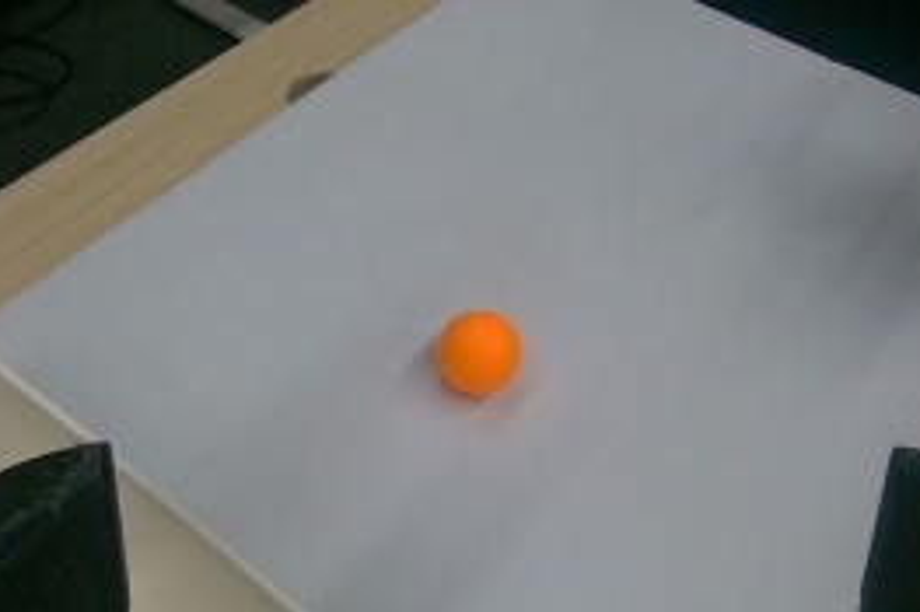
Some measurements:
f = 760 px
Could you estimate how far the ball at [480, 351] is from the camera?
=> 34.9 centimetres
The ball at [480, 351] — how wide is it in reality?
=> 4.2 centimetres
